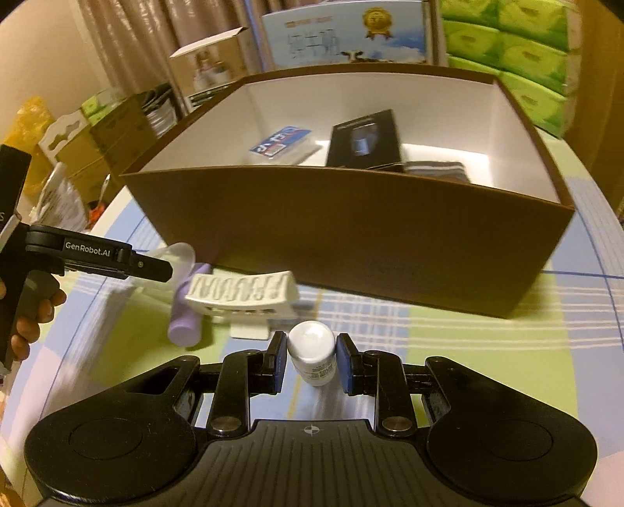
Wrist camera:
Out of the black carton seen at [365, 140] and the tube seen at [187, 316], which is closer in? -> The tube is closest.
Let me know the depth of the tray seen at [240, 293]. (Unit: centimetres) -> The camera is 20 centimetres from the tray seen at [240, 293].
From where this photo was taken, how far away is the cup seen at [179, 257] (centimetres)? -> That's 26 centimetres.
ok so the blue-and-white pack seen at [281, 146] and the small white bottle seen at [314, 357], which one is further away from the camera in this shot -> The blue-and-white pack.
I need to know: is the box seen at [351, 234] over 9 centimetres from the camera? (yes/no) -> yes
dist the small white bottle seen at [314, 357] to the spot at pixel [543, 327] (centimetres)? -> It comes to 18 centimetres.
